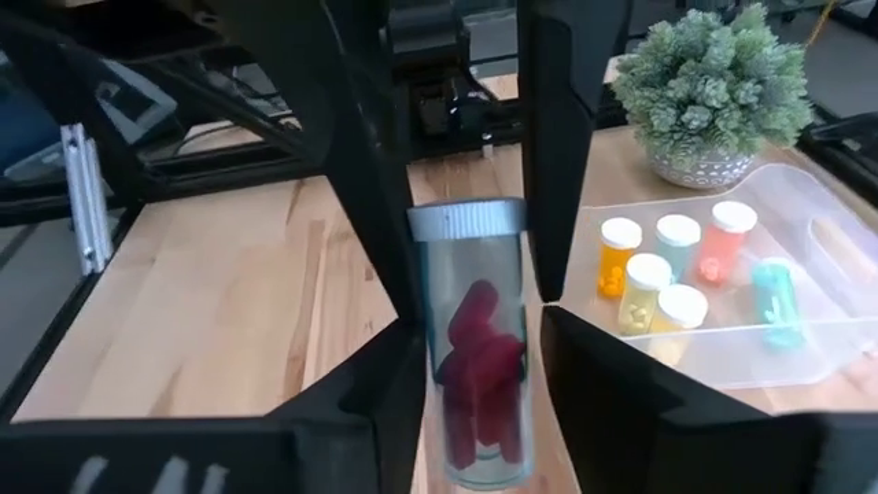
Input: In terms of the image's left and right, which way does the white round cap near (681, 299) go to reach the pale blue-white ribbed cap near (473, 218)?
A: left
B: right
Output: A
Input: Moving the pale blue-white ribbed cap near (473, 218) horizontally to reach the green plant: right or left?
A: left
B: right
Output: B
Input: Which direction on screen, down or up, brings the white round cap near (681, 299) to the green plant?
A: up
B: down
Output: A
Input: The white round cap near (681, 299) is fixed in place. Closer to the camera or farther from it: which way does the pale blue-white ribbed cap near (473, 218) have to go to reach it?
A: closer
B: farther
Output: B
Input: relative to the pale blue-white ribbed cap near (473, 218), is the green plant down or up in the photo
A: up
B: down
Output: A
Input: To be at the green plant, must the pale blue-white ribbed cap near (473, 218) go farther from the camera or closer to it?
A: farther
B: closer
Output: A
